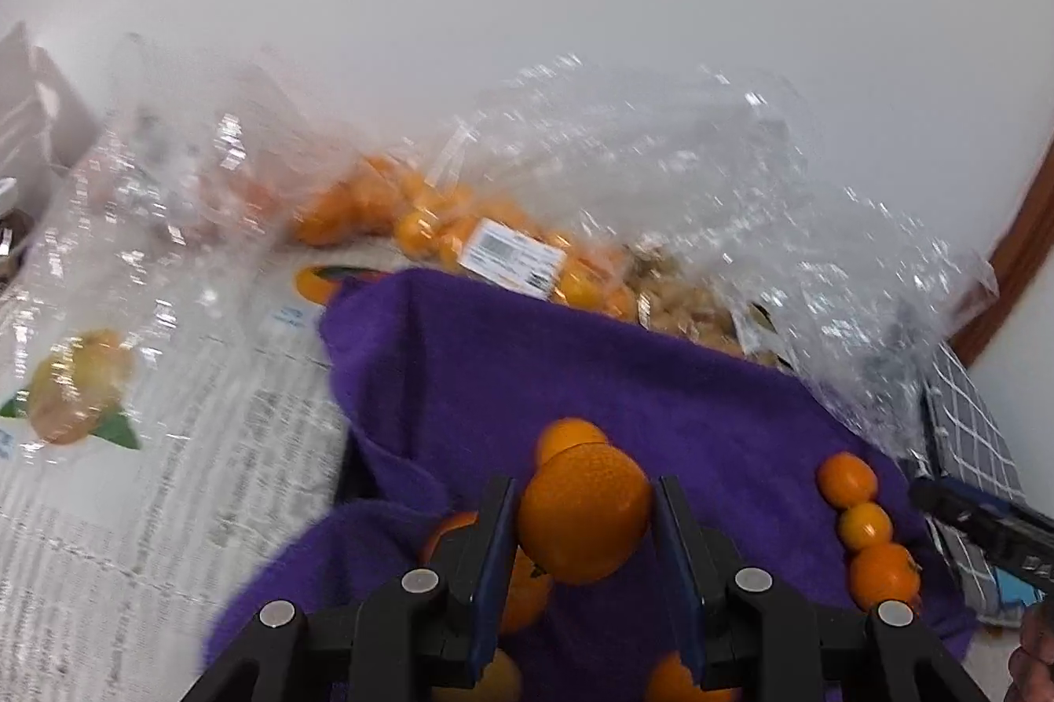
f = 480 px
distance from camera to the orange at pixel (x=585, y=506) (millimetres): 106
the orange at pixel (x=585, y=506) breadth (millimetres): 30
